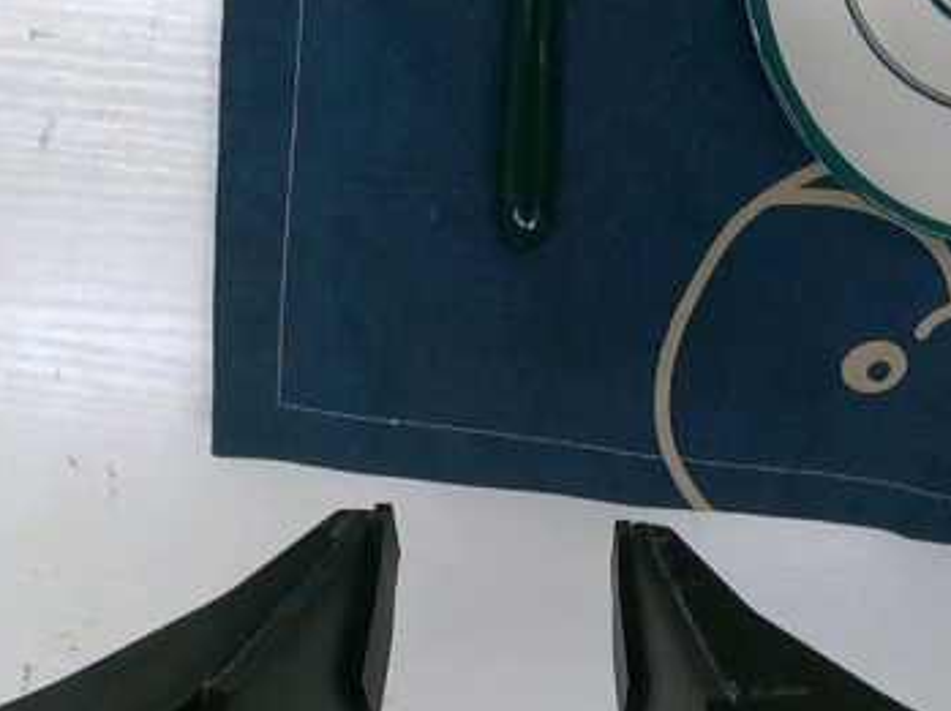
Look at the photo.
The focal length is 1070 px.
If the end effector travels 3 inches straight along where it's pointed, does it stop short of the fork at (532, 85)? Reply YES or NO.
YES
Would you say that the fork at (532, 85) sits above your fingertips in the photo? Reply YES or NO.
YES
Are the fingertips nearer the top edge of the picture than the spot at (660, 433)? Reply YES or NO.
NO
